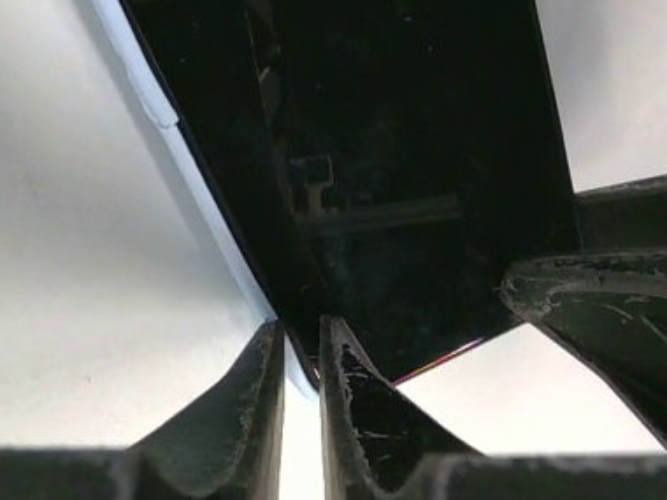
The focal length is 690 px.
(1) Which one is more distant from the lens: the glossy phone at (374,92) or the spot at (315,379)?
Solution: The farther one is the spot at (315,379).
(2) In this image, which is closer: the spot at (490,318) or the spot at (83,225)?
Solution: It's the spot at (83,225).
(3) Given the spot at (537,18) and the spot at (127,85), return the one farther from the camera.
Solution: I'd go with the spot at (537,18).
